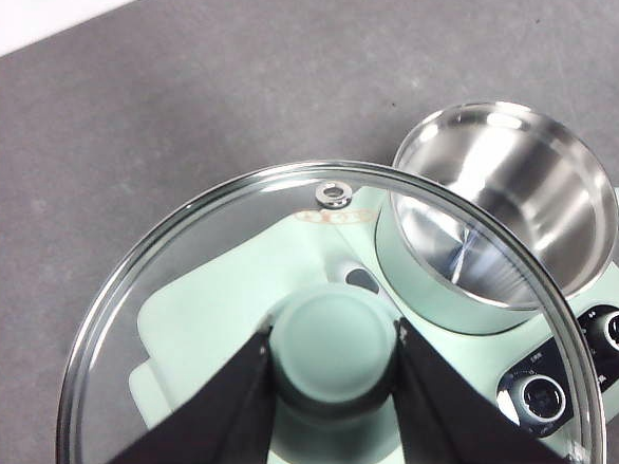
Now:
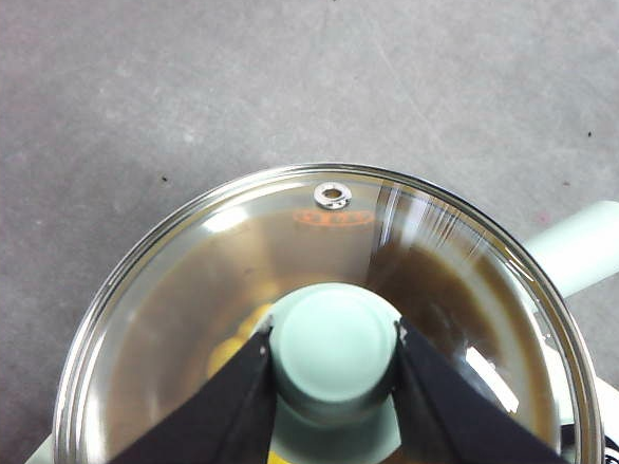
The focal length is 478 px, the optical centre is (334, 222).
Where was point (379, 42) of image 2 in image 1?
[560, 60]
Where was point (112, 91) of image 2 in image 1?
[374, 40]
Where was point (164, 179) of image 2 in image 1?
[393, 104]
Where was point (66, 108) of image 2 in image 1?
[343, 42]
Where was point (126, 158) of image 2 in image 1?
[373, 84]
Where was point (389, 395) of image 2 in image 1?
on the gripper
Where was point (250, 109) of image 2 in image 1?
[458, 78]
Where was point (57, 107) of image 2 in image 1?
[338, 40]
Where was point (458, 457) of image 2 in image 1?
on the gripper
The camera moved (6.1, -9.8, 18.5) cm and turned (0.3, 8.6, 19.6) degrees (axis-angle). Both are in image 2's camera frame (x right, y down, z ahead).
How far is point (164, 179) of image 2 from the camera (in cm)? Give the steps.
In image 1: (393, 104)
Lens distortion: small
Corrected for the turn = (393, 104) rotated by (-0.3, -8.6, -19.6) degrees = (280, 106)
Shift in x = 280 - 164 = 116 px
Pixels from centre = 280 - 334 = -54 px
Depth = (focal length × move right - pixels from centre × move ahead) / shift = (478 × 6.1 - (-54) × 18.5) / 116 = (2915.8 - (-999)) / 116 = 3914.8 / 116 = 33.7 cm
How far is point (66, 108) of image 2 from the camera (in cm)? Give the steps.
In image 1: (343, 42)
Lens distortion: small
Corrected for the turn = (343, 42) rotated by (-0.3, -8.6, -19.6) degrees = (211, 61)
Shift in x = 211 - 66 = 145 px
Pixels from centre = 211 - 334 = -123 px
Depth = (focal length × move right - pixels from centre × move ahead) / shift = (478 × 6.1 - (-123) × 18.5) / 145 = (2915.8 - (-2275.5)) / 145 = 5191.3 / 145 = 35.8 cm
